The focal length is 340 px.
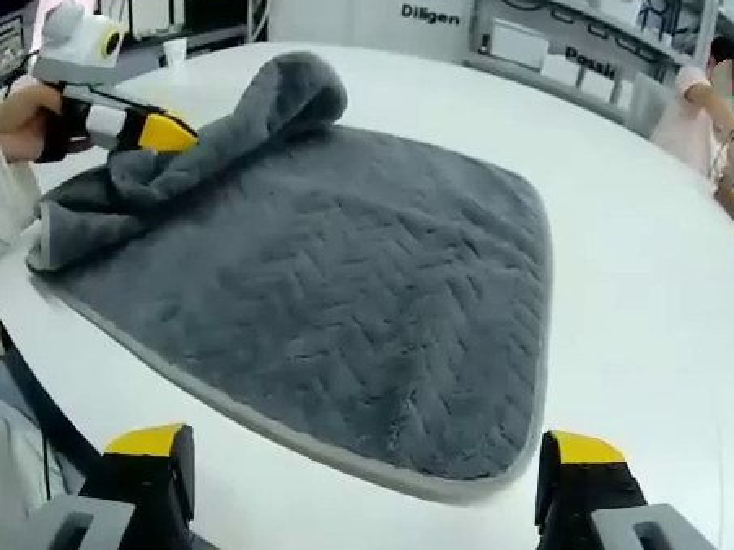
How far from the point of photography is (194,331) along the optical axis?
6.56 inches

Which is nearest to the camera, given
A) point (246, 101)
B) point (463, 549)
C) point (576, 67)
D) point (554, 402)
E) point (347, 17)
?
point (463, 549)

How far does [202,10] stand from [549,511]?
4279 millimetres

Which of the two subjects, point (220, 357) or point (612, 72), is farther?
point (612, 72)

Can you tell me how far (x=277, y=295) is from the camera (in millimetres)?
190

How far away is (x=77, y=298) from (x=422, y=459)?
0.759ft

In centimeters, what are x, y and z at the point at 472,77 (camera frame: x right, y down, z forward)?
(28.7, -52.9, 78.2)

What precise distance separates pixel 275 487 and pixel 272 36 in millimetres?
3199

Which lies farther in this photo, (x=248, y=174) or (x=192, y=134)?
(x=248, y=174)

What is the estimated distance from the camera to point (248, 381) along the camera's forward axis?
15.0 cm

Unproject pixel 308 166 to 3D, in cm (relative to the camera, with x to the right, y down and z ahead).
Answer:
(-5.4, -10.0, 30.3)

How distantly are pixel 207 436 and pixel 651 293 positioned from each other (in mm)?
349

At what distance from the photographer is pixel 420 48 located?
228.6 cm

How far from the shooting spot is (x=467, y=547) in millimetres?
105

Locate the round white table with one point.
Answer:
[663,293]

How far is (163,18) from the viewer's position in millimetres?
3036

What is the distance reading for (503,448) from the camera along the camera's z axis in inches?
5.31

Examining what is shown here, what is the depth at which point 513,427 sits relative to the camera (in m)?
0.143

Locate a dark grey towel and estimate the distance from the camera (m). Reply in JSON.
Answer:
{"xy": [352, 277], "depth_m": 0.205}
